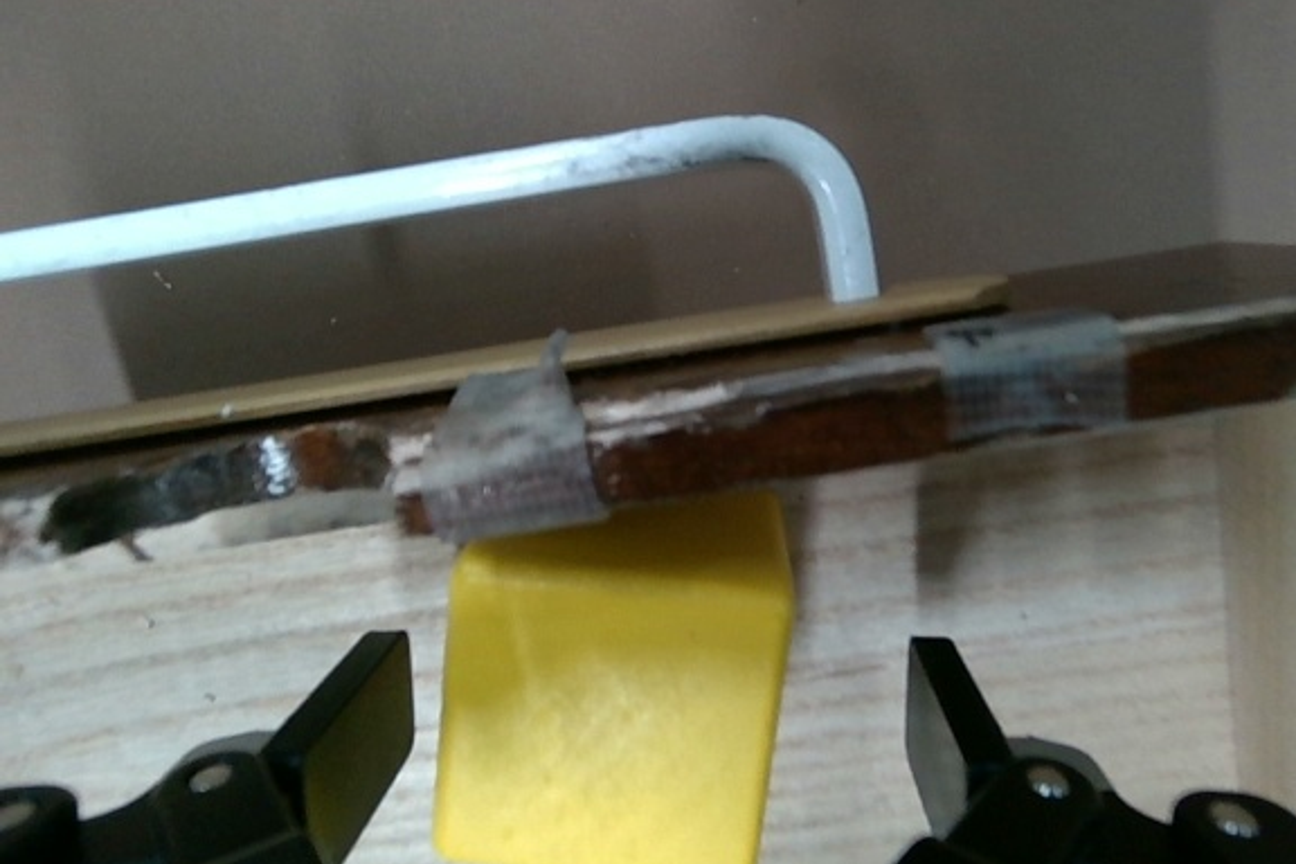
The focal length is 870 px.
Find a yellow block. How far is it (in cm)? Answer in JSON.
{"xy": [617, 649], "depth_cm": 13.1}
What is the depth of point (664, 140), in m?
0.121
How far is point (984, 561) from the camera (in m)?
0.179
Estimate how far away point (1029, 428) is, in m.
0.100
